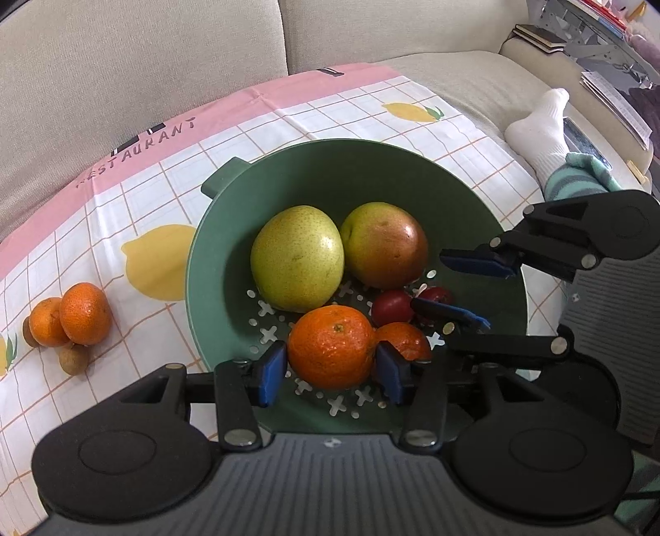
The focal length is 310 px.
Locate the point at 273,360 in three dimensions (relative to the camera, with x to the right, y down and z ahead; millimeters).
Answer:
(-24, 35, 122)

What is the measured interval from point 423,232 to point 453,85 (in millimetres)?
394

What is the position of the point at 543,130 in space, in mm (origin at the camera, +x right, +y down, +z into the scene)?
(336, -230, 363)

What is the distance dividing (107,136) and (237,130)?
198 millimetres

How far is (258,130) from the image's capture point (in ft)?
1.033

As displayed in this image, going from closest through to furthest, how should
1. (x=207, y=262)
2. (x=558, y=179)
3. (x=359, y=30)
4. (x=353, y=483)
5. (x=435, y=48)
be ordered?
(x=353, y=483) < (x=207, y=262) < (x=558, y=179) < (x=359, y=30) < (x=435, y=48)

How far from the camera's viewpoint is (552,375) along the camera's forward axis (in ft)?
0.292

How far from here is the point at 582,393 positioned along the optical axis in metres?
0.076

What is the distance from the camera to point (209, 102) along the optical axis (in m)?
0.366

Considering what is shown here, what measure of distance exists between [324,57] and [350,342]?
497 millimetres

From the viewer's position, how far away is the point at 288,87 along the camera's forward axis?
0.372 metres

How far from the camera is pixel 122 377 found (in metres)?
0.186

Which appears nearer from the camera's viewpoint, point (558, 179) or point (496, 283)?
point (496, 283)

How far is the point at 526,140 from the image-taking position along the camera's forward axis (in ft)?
1.221

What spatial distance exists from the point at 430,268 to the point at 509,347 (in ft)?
0.463

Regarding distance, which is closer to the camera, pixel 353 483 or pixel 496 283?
pixel 353 483

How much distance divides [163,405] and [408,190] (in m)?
0.211

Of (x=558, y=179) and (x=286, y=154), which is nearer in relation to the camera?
(x=286, y=154)

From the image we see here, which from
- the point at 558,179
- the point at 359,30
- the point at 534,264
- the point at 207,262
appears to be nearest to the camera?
the point at 534,264

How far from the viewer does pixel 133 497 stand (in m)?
0.036

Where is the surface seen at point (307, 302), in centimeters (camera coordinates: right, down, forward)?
(-1.5, 1.7, 19.2)

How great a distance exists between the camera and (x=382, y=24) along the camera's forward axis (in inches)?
17.14

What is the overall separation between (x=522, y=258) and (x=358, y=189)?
131mm
